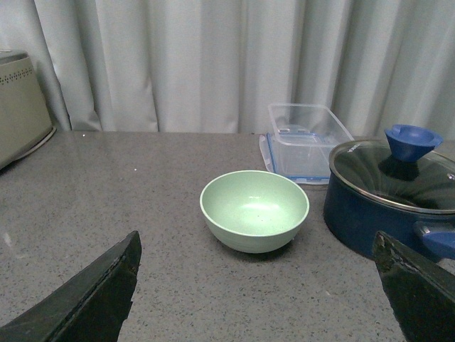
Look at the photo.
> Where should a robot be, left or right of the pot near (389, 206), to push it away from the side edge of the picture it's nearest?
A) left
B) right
B) right
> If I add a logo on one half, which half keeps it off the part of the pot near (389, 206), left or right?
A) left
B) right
A) left
